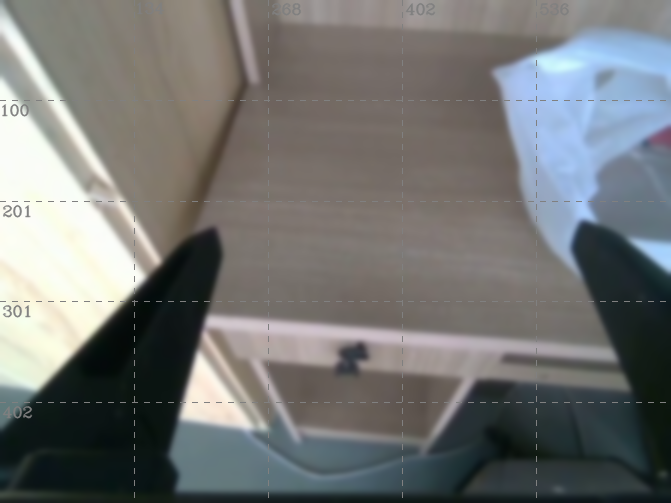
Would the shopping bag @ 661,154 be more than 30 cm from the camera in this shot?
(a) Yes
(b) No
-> (a) Yes
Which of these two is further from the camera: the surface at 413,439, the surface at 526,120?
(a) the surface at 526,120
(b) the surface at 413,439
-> (b) the surface at 413,439
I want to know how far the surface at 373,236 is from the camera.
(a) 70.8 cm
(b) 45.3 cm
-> (b) 45.3 cm
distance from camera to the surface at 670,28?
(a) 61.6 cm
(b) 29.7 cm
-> (a) 61.6 cm
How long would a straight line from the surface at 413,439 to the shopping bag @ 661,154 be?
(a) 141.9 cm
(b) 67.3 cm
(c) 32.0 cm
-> (b) 67.3 cm
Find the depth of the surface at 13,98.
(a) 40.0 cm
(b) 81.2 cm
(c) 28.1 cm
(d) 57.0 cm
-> (c) 28.1 cm
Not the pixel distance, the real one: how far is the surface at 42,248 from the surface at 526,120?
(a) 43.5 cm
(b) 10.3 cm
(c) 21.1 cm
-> (a) 43.5 cm
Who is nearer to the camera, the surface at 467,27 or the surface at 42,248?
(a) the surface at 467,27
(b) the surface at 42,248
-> (b) the surface at 42,248
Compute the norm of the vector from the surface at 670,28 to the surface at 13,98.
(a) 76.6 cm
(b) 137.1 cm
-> (a) 76.6 cm
